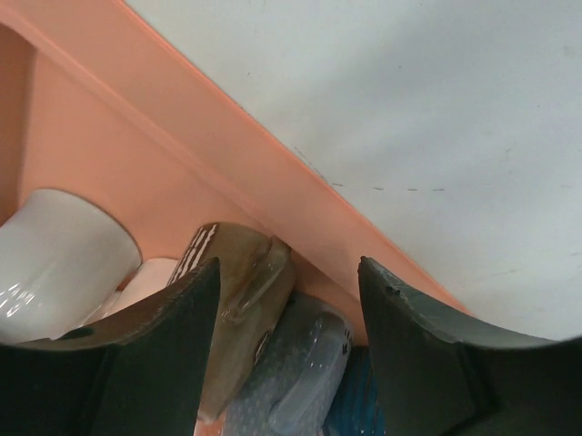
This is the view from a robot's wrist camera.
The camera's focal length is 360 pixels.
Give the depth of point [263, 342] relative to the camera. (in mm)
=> 177 mm
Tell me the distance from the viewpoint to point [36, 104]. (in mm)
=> 178 mm
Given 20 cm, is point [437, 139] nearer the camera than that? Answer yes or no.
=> Yes
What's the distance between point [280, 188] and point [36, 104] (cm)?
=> 13.4 cm
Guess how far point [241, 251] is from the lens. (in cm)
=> 17.9 cm
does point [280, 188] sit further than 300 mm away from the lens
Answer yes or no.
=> No
